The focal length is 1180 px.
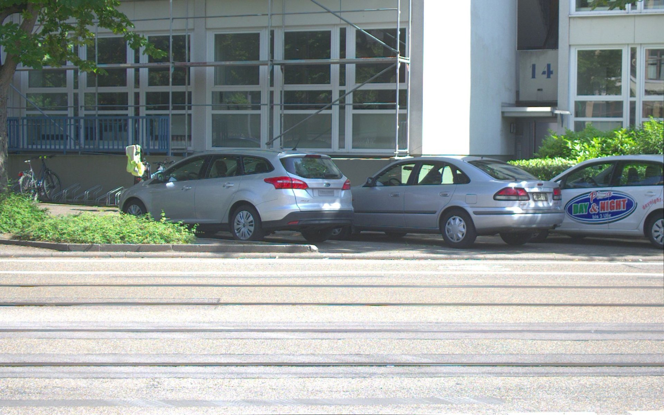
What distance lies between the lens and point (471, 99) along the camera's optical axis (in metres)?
28.6

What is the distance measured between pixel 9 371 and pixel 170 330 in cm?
194

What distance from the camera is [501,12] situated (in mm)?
30837

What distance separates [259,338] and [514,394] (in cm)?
257

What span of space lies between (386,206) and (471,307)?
26.6 ft

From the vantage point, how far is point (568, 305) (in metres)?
11.4

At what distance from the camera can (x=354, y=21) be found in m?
26.8

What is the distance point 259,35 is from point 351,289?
61.2 ft

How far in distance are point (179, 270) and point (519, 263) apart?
476 centimetres

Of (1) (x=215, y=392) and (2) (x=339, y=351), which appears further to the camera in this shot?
(2) (x=339, y=351)

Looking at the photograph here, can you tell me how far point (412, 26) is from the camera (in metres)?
26.4

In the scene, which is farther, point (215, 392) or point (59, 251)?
point (59, 251)

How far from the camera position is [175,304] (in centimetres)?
1127

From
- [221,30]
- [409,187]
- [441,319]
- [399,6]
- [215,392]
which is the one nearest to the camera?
[215,392]

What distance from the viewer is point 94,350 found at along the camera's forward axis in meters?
8.83

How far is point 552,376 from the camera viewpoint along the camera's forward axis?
7985mm

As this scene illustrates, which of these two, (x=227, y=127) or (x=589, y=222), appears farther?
(x=227, y=127)

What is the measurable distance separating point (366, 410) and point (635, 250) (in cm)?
1215

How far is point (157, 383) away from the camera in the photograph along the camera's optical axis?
7781mm

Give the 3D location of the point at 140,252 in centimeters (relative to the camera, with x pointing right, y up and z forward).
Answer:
(-265, -69, 1662)

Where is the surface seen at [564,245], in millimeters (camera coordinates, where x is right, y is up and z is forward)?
(3819, -686, 19277)

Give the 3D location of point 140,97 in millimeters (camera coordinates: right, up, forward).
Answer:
(-5507, 3073, 34511)

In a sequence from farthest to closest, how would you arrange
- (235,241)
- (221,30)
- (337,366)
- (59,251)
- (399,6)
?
(221,30) → (399,6) → (235,241) → (59,251) → (337,366)
